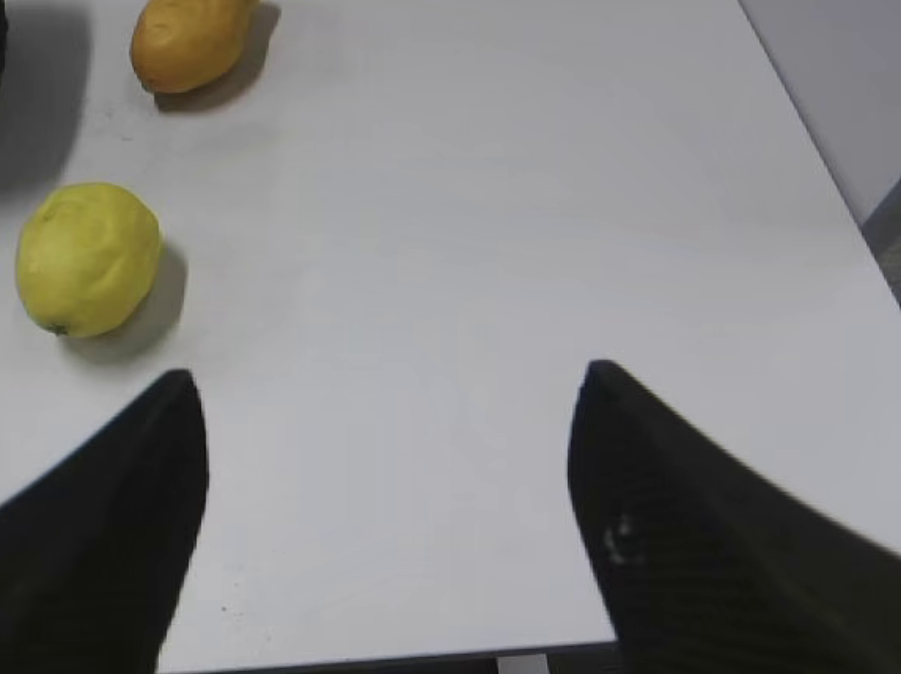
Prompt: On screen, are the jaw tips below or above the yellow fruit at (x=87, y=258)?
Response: Below

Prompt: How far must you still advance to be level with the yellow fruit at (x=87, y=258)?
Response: 8.4 inches

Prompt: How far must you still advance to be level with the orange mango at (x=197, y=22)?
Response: 14.2 inches

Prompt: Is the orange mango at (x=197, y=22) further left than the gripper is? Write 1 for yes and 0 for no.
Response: 1

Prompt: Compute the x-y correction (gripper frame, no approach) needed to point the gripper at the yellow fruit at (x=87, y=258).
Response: Left: 5.1 inches, down: 2.4 inches

